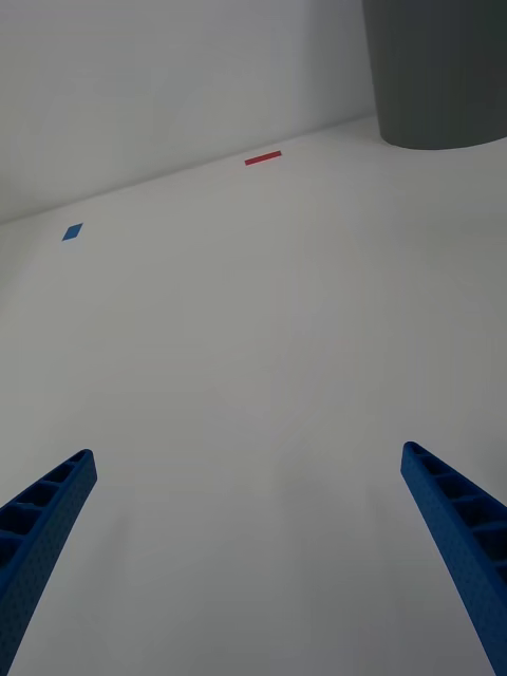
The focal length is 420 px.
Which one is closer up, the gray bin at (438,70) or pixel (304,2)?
The gray bin at (438,70)

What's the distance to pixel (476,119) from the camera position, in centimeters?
About 37.7cm

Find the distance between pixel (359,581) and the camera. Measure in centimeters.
About 13.7cm

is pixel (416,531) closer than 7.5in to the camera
Yes

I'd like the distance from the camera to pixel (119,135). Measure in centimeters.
About 51.8cm

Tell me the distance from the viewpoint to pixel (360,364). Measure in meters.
About 0.220m

